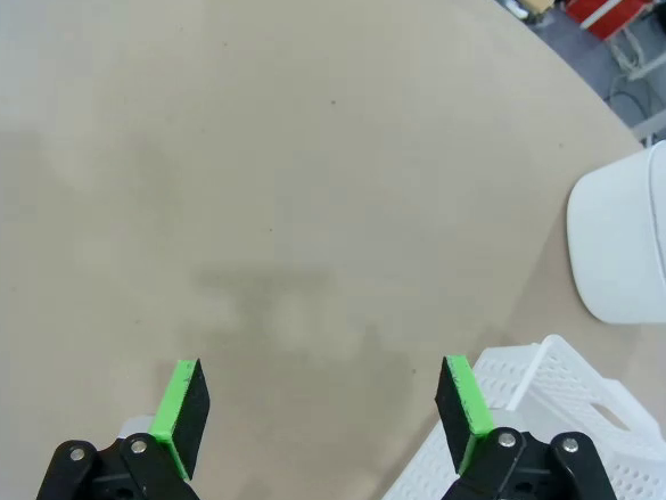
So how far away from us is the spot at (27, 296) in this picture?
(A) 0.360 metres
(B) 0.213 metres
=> (B) 0.213 metres
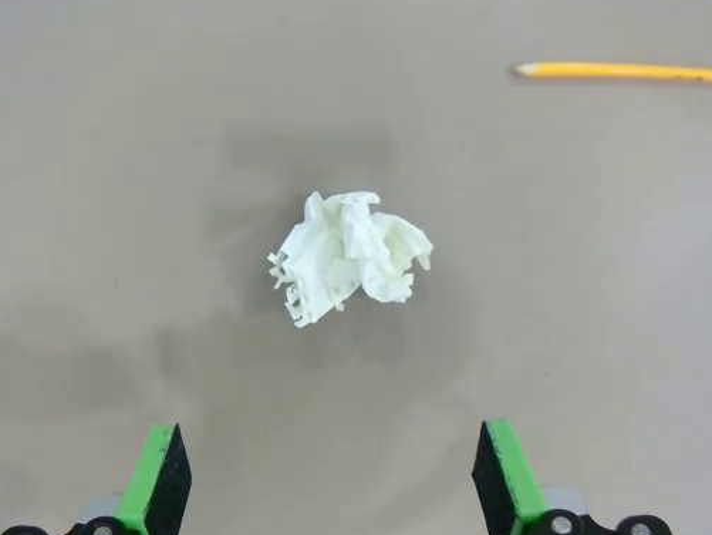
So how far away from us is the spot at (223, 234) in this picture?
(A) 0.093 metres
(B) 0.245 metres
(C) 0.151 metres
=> (B) 0.245 metres
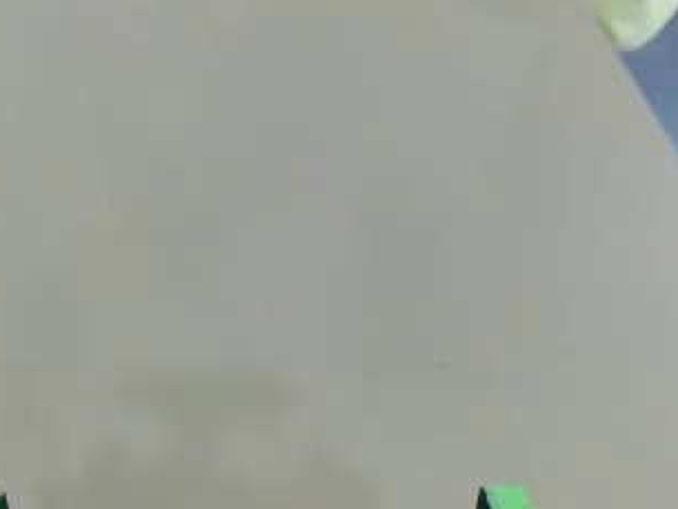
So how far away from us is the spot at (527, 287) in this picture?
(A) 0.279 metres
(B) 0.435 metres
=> (B) 0.435 metres
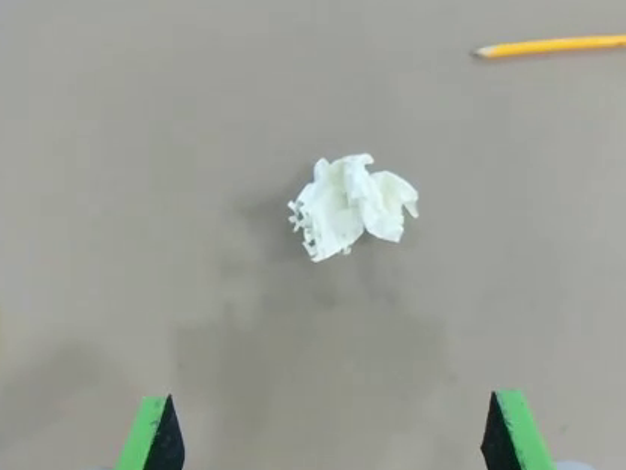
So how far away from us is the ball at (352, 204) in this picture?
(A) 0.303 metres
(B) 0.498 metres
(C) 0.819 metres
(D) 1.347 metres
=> (A) 0.303 metres
